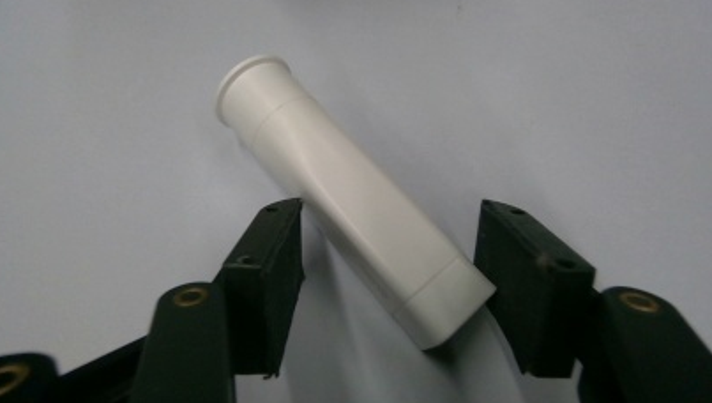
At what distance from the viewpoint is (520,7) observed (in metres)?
0.16

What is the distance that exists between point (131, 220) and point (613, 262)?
14.4cm

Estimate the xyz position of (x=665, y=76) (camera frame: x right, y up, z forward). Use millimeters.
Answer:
(116, 47, 145)

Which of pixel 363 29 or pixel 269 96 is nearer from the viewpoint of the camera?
pixel 269 96

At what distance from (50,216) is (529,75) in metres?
0.17

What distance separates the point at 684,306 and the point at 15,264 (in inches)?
7.51

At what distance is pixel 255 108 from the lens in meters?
0.09

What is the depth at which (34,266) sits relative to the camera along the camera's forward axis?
0.11m

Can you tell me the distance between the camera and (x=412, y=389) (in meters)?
0.10

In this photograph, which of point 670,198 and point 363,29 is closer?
point 670,198

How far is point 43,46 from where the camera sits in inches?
5.48

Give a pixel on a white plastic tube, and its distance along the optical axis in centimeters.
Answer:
(348, 195), 8.6 centimeters

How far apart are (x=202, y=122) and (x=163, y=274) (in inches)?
2.04

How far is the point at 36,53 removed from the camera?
0.452ft

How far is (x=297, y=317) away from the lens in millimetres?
104

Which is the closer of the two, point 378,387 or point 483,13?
point 378,387

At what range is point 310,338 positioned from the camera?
0.10 meters

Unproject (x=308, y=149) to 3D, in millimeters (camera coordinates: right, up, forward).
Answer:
(-11, 12, 89)
